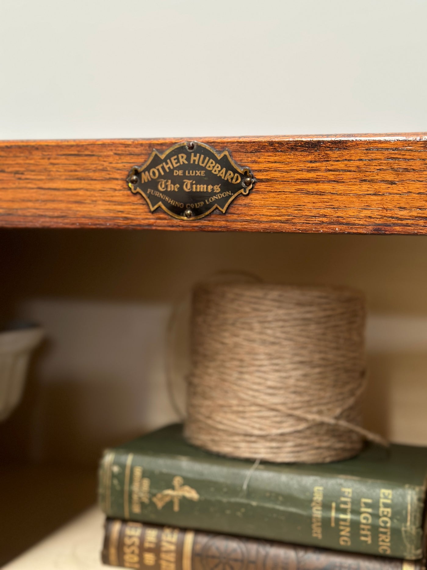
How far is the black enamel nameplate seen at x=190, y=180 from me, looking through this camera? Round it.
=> around 37 centimeters
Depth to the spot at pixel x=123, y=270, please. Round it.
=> around 58 centimeters
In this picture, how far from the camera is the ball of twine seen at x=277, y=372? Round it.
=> around 45 centimeters
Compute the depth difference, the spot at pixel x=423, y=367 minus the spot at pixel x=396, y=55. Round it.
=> around 14 centimeters
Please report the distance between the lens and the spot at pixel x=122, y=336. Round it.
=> around 58 centimeters
